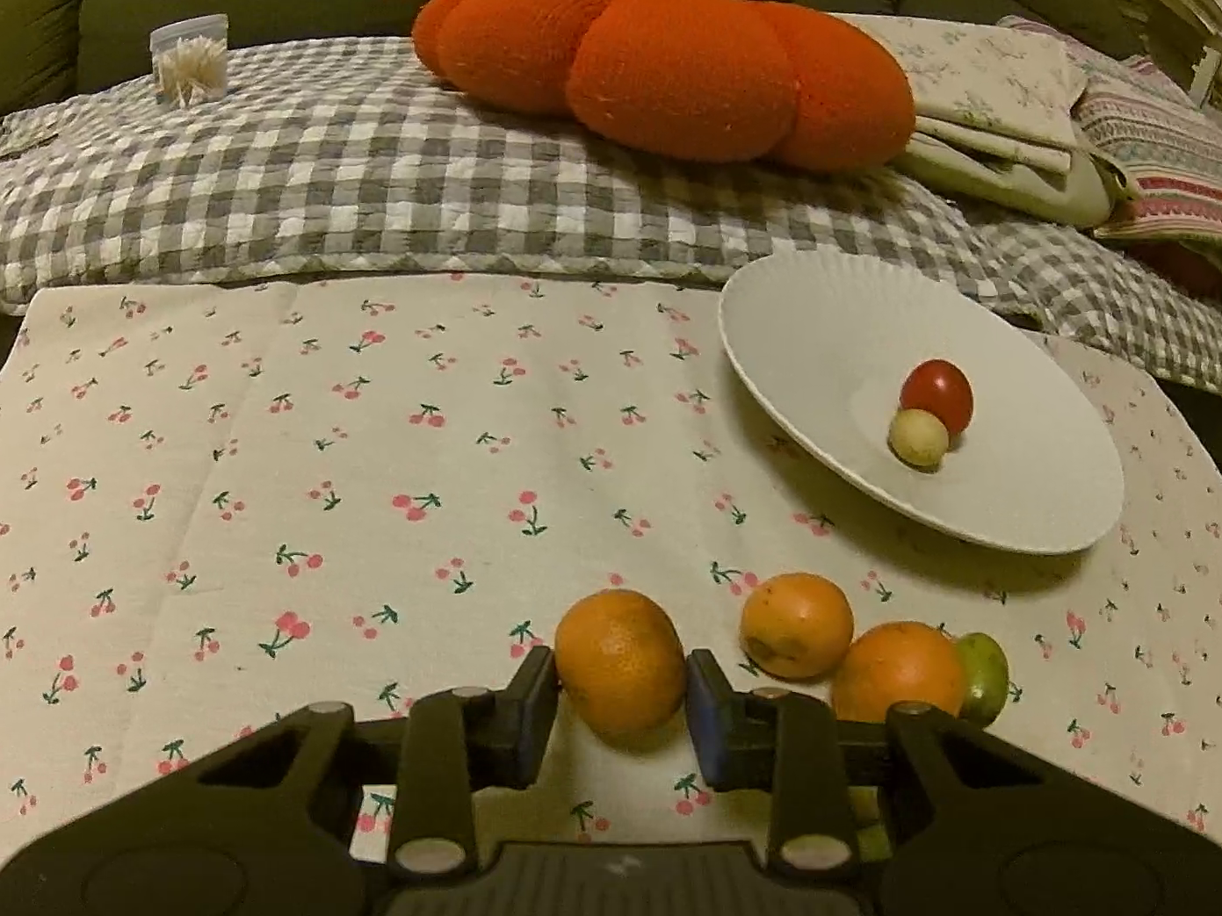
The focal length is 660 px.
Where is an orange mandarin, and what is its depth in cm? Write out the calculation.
Location: (620, 667)
Edges: (588, 596), (655, 730)
Size in the image = √((655 − 588)² + (730 − 596)²) = 150 px
Physical size ≈ 3.6 cm
Distance from the camera = focal length × physical size ÷ size in the image = 660 × 3.6 ÷ 150 = 15.8 cm
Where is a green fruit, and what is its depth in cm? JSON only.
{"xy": [983, 677], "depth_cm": 18.6}
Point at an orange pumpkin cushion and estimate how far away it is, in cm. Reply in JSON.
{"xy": [676, 61], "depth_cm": 28.2}
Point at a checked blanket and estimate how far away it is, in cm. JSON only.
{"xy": [368, 175], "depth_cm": 30.5}
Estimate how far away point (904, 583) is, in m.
0.234
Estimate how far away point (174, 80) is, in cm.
34.9
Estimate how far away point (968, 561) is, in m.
0.245
